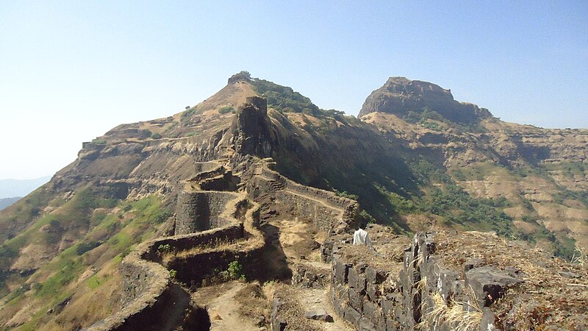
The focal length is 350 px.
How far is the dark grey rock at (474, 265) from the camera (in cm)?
484.4
